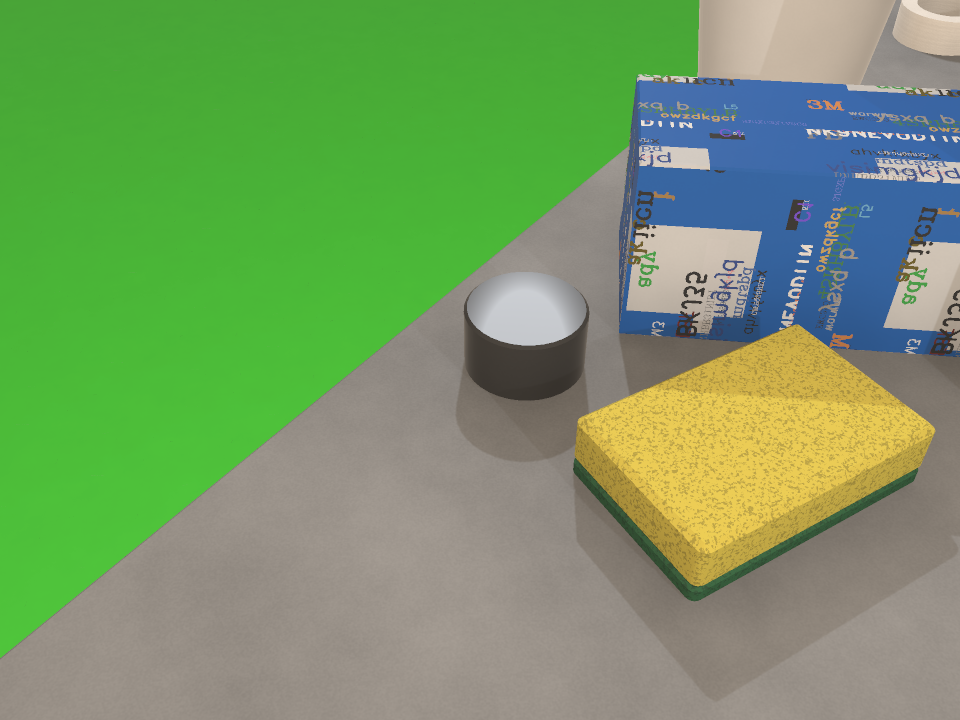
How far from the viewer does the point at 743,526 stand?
10.41 inches

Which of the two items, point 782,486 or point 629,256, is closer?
point 782,486

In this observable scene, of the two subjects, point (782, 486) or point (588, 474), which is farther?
point (588, 474)

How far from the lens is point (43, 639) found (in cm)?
26.5

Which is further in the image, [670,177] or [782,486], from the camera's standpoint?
[670,177]

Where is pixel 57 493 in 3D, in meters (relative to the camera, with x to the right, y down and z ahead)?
(-0.660, 0.209, 1.526)

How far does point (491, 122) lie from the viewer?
244.9 cm

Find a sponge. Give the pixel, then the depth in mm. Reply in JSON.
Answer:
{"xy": [747, 457], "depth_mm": 283}

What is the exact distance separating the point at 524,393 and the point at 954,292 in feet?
0.50

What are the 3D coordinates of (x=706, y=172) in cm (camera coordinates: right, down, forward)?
(7.3, -6.1, 31.6)

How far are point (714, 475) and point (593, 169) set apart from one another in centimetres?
206.4

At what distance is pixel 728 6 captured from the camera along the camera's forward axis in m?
0.40

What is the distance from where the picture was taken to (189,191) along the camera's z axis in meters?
2.20

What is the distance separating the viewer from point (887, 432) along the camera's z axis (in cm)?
29.1

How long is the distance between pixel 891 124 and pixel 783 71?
7.7 centimetres

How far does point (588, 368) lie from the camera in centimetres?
34.9

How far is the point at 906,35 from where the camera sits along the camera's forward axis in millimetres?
556

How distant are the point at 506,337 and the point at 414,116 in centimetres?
224.1
